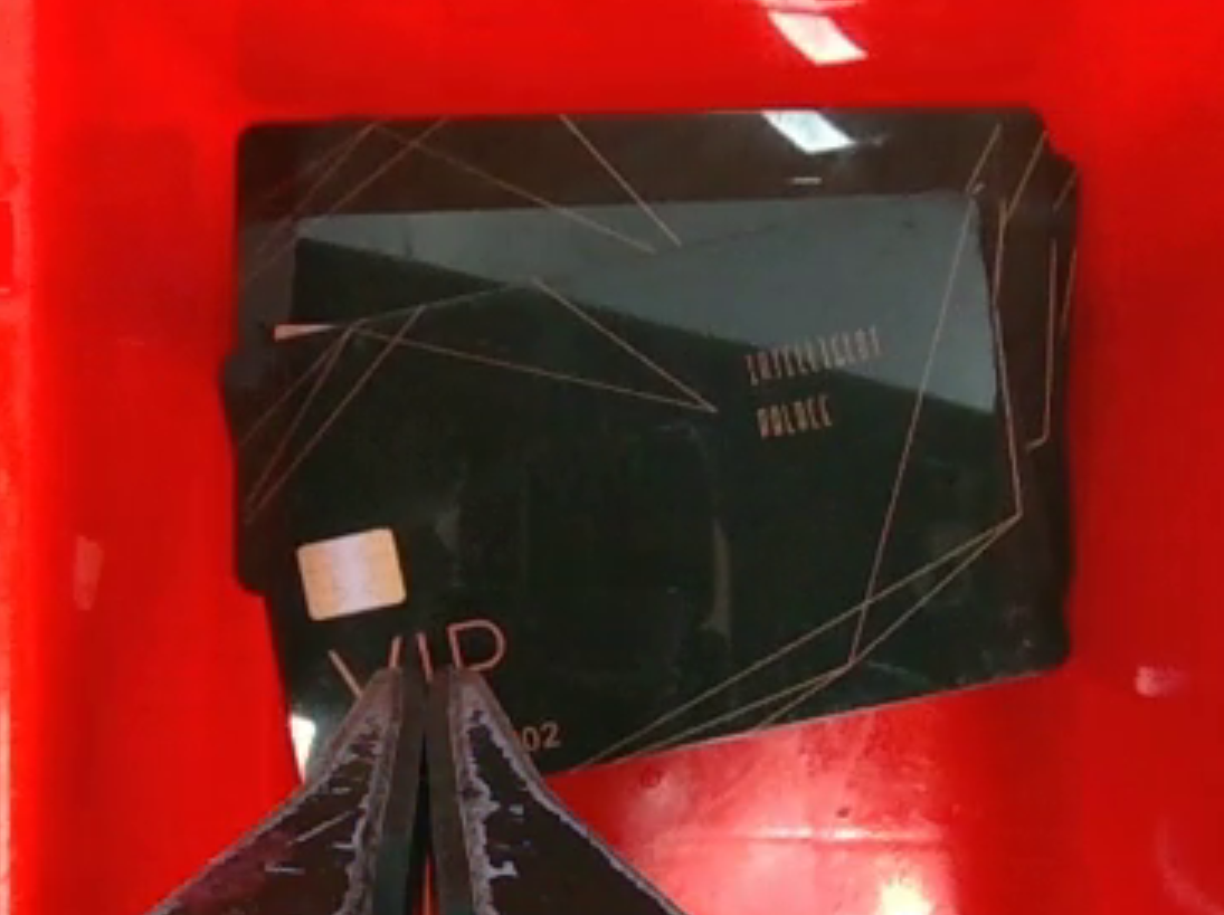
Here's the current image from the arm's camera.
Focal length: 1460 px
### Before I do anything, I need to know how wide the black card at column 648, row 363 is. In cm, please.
8.8 cm

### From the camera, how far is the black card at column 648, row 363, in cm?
15.6 cm

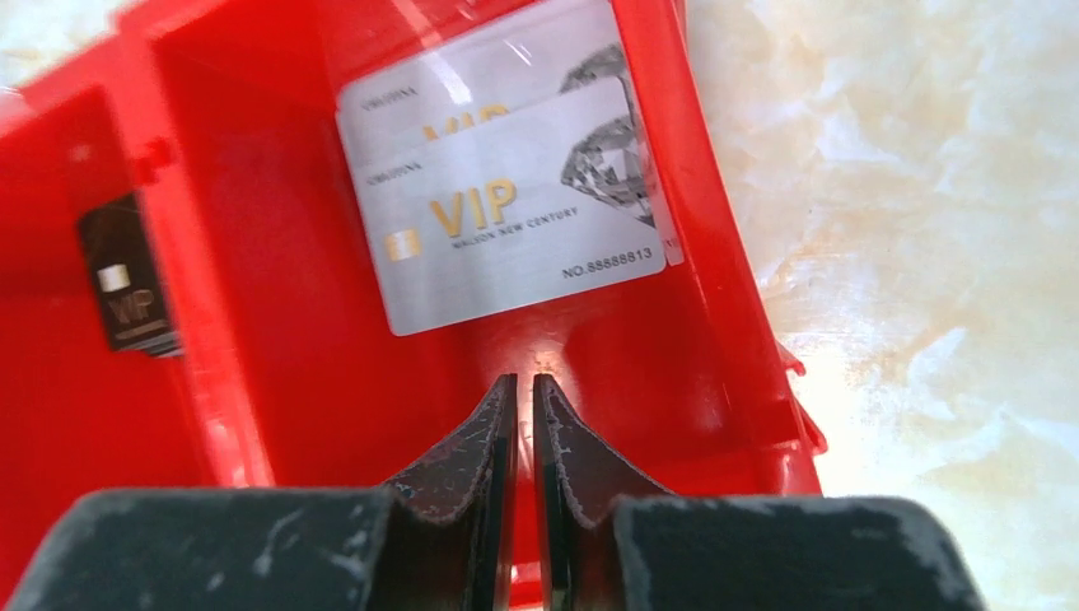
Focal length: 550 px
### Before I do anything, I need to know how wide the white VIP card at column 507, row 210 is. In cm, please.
5.2 cm

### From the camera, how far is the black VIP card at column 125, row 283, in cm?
20.3 cm

